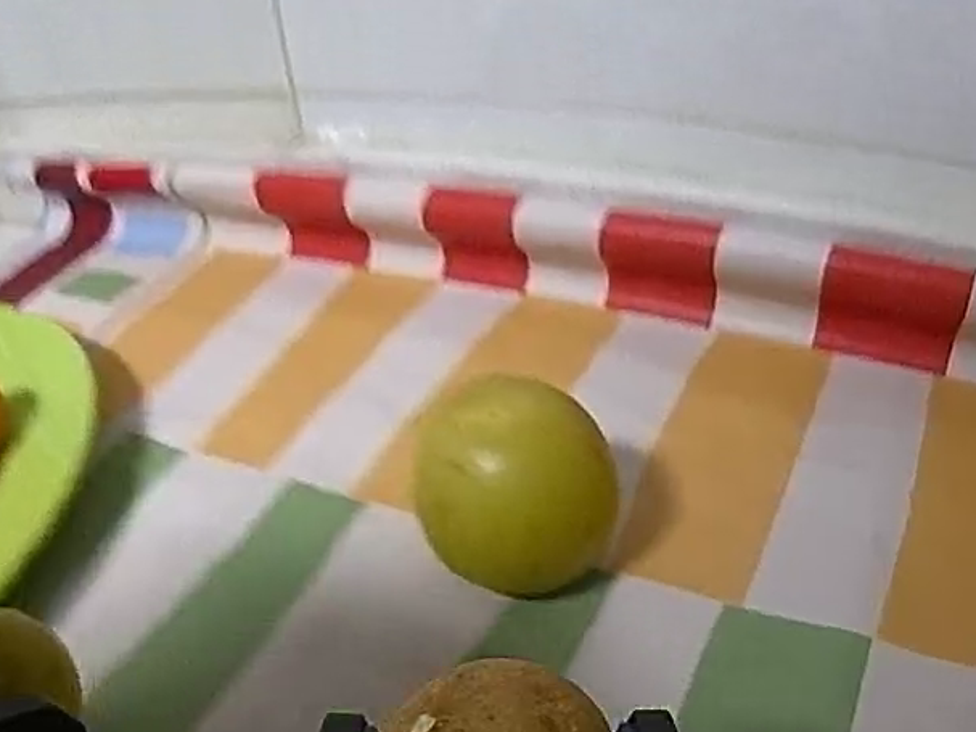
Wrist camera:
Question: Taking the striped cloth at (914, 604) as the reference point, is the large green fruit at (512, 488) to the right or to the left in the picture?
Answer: left

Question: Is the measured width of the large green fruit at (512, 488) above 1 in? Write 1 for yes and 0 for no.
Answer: 1

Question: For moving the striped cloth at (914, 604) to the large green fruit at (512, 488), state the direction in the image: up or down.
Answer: up

